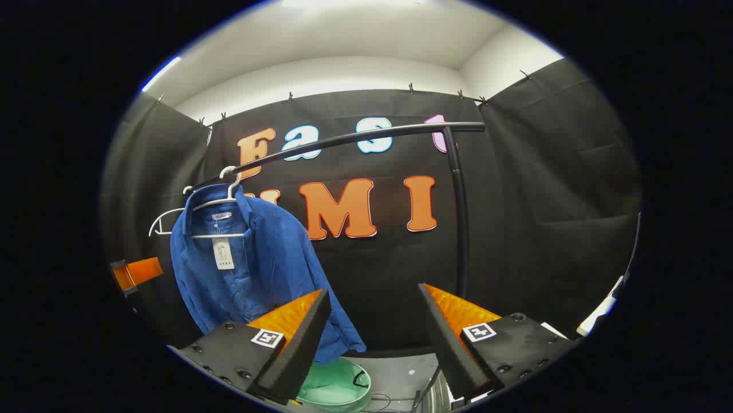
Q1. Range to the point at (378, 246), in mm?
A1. 908 mm

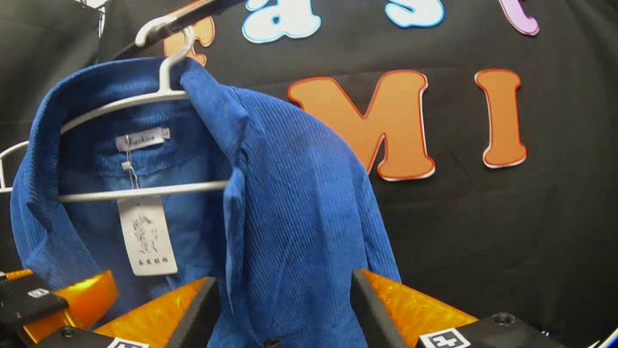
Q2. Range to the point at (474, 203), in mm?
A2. 694 mm

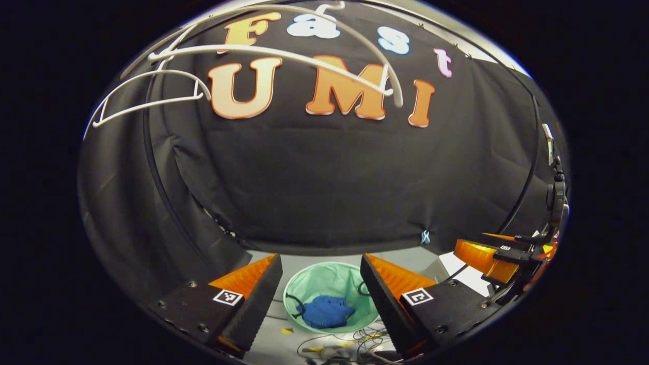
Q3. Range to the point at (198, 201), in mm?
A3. 709 mm

